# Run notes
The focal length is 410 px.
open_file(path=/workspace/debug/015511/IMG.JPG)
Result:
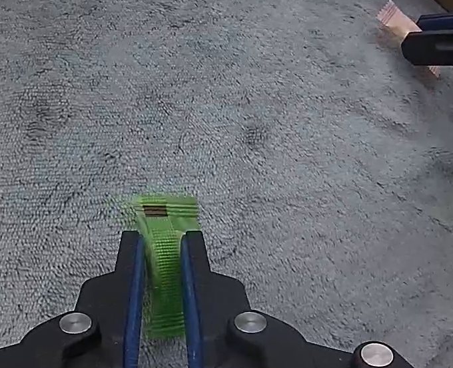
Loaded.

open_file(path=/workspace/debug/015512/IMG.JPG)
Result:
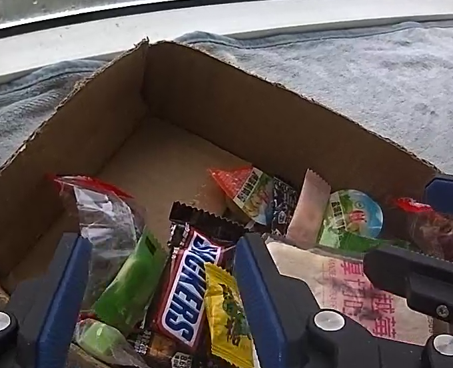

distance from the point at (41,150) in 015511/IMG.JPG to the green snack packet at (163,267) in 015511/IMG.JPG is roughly 0.060m
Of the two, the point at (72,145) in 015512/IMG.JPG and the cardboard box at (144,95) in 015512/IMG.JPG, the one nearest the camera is the point at (72,145) in 015512/IMG.JPG.
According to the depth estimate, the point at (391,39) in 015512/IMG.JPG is 0.428m from the camera.
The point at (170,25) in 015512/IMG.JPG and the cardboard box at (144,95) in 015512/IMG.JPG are 0.095m apart.
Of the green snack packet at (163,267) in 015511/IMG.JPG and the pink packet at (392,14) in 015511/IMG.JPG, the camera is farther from the pink packet.
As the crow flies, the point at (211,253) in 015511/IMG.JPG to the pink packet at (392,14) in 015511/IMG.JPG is 0.170m.
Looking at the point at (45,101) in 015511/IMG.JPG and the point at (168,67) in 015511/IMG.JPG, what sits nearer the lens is the point at (45,101) in 015511/IMG.JPG.
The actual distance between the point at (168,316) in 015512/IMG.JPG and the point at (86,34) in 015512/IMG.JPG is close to 0.229m.
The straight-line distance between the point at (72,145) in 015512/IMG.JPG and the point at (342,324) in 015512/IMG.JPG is 0.169m.
